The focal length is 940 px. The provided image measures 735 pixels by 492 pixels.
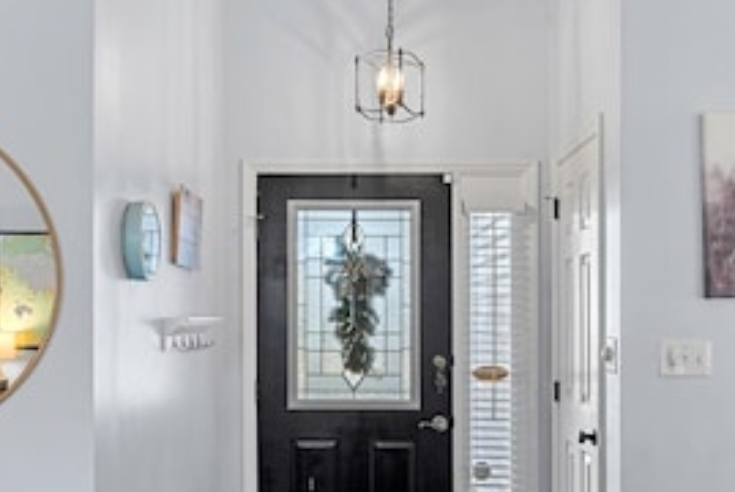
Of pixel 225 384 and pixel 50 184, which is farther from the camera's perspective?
pixel 225 384

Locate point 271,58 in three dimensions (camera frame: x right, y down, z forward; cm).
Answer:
(-41, -80, 413)

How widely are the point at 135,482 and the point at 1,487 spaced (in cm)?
51

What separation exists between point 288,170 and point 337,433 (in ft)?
3.80

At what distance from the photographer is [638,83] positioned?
2955 mm

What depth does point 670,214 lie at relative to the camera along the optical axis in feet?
9.61

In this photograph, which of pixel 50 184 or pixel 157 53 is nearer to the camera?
pixel 50 184

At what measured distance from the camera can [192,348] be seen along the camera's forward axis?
10.2 ft

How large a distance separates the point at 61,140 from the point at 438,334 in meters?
2.33

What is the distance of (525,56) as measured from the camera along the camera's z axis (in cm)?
413

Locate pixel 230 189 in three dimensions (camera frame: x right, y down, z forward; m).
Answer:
(-0.59, -0.24, 4.12)

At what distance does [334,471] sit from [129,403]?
182 centimetres

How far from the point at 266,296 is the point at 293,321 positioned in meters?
0.16

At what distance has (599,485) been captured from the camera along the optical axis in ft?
10.5

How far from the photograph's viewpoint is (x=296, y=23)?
4.13m

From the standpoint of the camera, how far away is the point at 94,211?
2.09 m

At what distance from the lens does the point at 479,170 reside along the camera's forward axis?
4109mm

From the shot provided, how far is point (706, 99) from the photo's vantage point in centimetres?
294

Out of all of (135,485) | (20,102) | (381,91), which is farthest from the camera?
(381,91)

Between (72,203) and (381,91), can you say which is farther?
(381,91)

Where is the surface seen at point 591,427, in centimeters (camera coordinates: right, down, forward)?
(81, 66, 336)

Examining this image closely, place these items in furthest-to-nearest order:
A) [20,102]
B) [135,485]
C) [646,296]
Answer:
[646,296]
[135,485]
[20,102]

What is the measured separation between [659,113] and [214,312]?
1.91m
